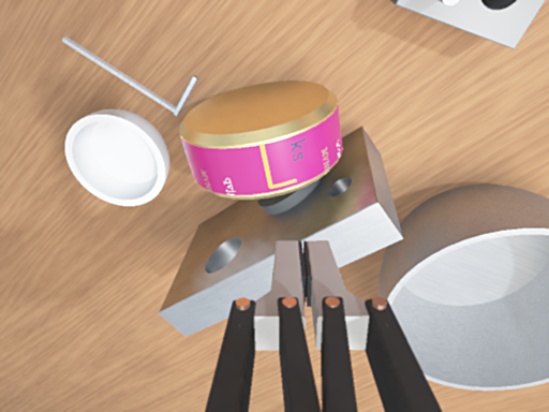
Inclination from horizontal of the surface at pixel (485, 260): 0 degrees
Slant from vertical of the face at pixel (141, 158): 90 degrees
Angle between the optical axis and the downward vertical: 34 degrees
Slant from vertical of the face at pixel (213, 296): 90 degrees
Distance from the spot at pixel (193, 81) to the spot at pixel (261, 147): 4 inches
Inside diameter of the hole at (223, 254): 1 inch
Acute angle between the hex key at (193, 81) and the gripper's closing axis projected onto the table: 34 degrees
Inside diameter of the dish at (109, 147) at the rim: 2 inches
